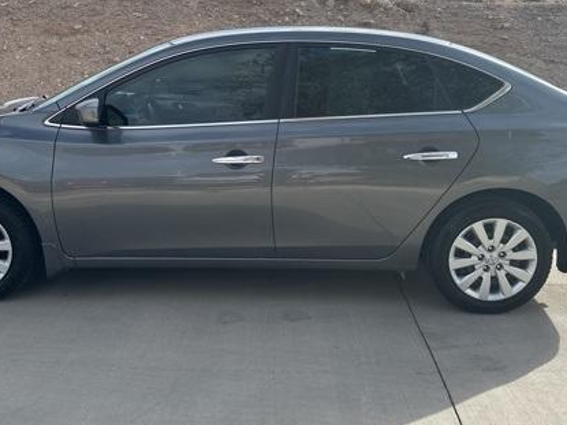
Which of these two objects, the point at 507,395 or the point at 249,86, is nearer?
the point at 507,395

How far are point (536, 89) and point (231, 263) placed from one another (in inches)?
85.6

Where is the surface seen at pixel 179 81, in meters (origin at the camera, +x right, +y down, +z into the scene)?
(-0.65, -0.82, 4.67)

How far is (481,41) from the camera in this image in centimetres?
1659

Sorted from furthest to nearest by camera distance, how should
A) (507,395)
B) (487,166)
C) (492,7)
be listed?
(492,7)
(487,166)
(507,395)

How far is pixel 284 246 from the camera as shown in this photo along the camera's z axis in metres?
4.66

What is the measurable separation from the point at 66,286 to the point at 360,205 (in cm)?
211

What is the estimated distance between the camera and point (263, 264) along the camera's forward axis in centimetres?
473

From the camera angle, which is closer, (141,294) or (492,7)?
(141,294)

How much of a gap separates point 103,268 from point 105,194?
0.73 meters

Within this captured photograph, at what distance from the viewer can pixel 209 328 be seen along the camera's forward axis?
177 inches

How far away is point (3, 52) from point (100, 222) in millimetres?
12026

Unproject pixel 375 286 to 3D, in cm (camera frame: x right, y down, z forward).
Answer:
(63, 51, 526)

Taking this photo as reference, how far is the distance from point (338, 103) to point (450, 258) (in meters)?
1.18

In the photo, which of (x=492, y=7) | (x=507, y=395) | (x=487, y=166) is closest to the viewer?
(x=507, y=395)

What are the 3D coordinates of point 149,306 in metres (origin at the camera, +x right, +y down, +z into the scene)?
(-0.85, 0.60, 4.81)

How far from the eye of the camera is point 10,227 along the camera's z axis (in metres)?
4.67

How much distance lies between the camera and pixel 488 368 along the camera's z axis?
4.06m

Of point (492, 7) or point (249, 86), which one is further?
point (492, 7)

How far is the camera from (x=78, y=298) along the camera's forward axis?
4939 mm

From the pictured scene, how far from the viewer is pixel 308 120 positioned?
458 cm

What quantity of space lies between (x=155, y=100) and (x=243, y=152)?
2.22 feet

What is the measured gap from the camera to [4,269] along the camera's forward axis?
4.73 m
